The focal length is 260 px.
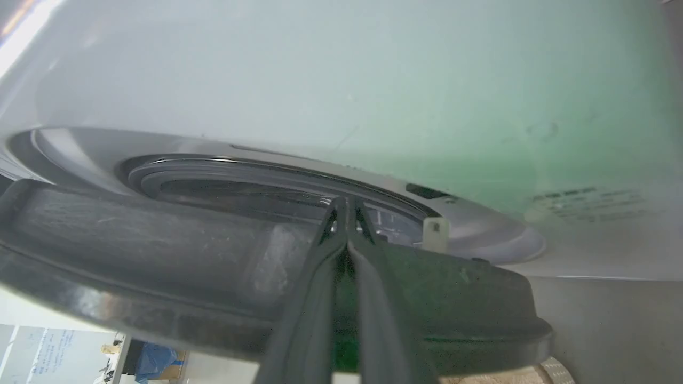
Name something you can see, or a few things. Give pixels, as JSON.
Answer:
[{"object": "door", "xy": [160, 250]}]

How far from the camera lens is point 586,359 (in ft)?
1.237

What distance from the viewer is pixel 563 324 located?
409 mm

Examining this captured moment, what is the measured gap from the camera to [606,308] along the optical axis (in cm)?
37.5

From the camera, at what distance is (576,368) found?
37.9 cm

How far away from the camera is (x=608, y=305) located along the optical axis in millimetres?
374

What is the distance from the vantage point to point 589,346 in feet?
1.245
